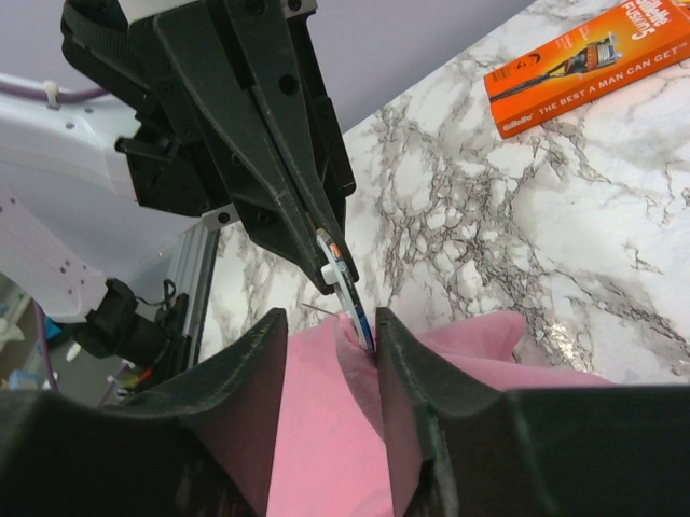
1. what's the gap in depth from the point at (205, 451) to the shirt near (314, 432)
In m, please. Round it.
Around 0.32 meters, I think.
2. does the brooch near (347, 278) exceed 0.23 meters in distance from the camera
No.
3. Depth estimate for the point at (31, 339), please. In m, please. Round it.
Maybe 2.08 meters.
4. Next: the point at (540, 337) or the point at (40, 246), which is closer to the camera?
The point at (540, 337) is the nearer one.
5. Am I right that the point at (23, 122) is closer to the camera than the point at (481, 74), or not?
Yes.
